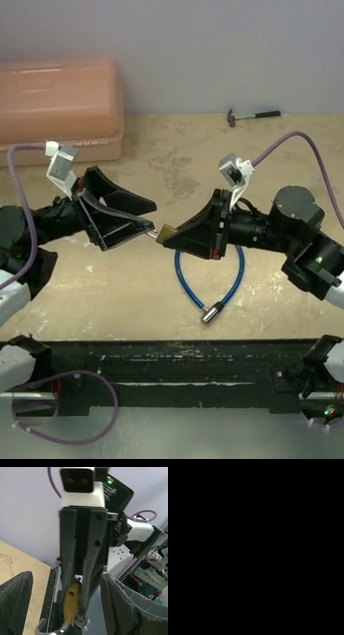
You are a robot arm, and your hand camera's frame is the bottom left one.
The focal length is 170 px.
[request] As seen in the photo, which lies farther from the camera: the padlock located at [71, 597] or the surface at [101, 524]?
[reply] The surface at [101, 524]
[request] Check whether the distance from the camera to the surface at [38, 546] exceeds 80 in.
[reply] No
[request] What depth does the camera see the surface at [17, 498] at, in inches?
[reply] 28.6 in
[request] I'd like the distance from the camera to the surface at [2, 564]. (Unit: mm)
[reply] 652 mm
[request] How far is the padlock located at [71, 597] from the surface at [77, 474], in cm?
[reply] 14.2 cm
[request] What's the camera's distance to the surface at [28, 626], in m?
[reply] 0.519 m
